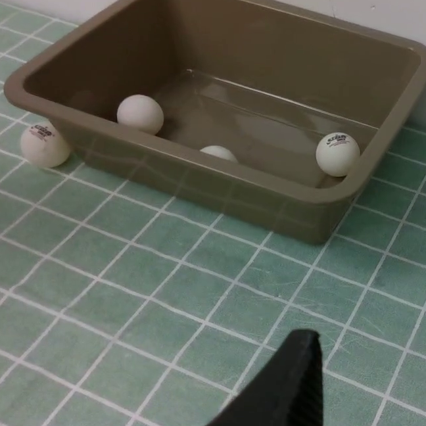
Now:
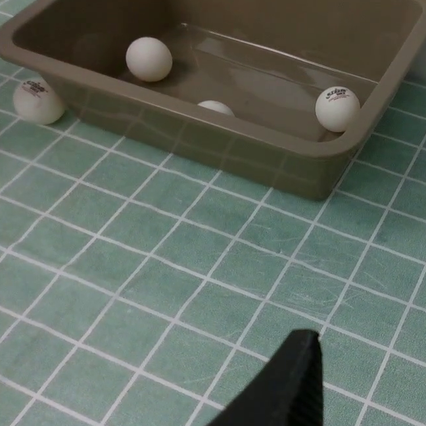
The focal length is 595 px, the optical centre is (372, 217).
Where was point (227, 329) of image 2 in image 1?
[224, 375]
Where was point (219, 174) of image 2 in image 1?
[220, 218]
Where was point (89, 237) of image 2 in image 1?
[89, 280]
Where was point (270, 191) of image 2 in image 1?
[270, 235]
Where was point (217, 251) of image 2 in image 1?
[216, 295]
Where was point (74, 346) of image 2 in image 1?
[71, 390]
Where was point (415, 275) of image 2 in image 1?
[412, 320]
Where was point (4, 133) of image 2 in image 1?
[10, 175]
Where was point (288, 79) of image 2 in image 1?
[289, 125]
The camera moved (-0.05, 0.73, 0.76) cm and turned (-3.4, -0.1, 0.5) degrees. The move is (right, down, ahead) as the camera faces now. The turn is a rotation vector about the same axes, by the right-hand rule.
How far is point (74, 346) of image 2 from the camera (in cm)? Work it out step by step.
Match in image 1: (71, 390)
Lens distortion: small
Without the rotation = (71, 390) rotated by (3.4, 0.1, -0.5) degrees = (78, 355)
Shift in y = 355 - 346 = 9 px, too small to triangulate
Depth ≈ 39.6 cm
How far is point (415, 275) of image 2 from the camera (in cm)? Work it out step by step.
Match in image 1: (412, 320)
Lens distortion: small
Without the rotation = (412, 320) rotated by (3.4, 0.1, -0.5) degrees = (413, 284)
Shift in y = 284 - 275 = 9 px, too small to triangulate
Depth ≈ 44.8 cm
